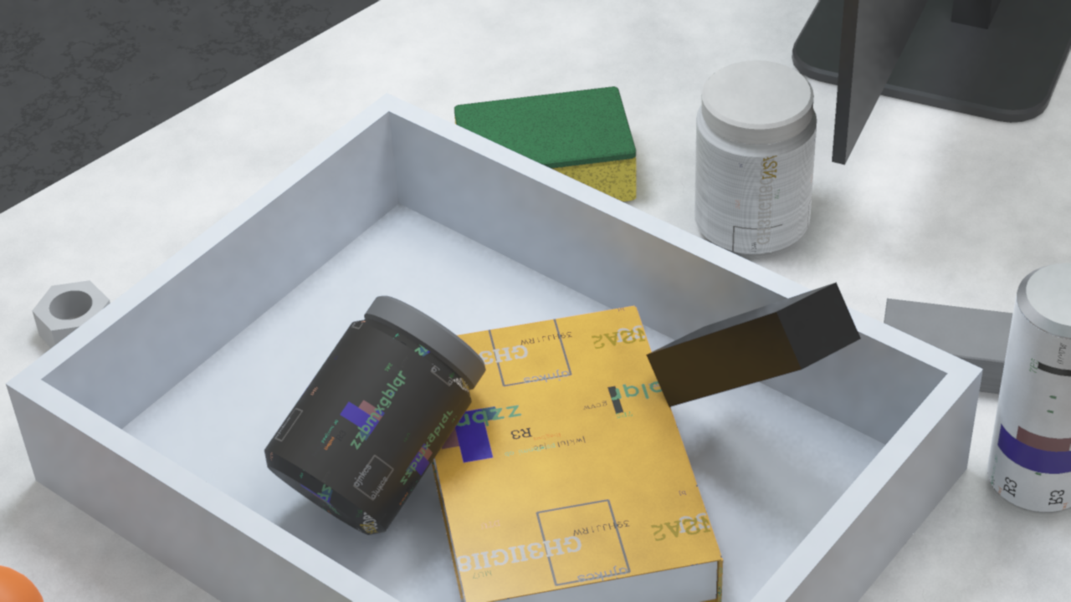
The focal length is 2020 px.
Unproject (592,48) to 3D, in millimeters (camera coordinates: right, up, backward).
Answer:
(39, 170, -1360)

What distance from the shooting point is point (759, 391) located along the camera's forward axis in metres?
1.117

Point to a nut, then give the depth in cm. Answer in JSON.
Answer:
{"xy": [66, 308], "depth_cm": 118.1}

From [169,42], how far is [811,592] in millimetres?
1931

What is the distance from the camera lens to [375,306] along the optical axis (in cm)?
103.7

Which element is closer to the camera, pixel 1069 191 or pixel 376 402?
pixel 376 402

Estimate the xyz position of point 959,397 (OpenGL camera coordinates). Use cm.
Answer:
(21.2, -4.8, -101.0)

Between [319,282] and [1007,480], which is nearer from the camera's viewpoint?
[1007,480]

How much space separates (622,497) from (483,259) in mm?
235

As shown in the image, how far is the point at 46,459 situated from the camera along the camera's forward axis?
1.067 m

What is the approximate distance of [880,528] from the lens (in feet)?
3.256

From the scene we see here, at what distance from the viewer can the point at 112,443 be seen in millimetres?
1009

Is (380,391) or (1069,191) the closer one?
(380,391)

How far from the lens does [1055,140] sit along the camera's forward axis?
1271 mm

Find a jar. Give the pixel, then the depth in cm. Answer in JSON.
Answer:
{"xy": [376, 415], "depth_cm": 100.4}

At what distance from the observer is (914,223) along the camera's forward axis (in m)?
1.218

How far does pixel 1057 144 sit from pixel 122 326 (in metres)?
0.590

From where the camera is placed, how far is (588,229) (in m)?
1.141

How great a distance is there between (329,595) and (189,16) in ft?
6.301
